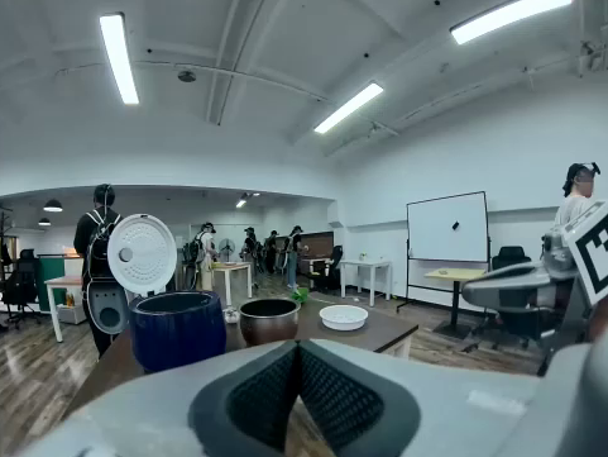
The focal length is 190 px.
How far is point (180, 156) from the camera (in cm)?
276.7
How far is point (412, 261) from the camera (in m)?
2.88
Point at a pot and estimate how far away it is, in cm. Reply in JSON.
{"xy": [266, 319], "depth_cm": 56.1}
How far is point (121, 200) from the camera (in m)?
4.53
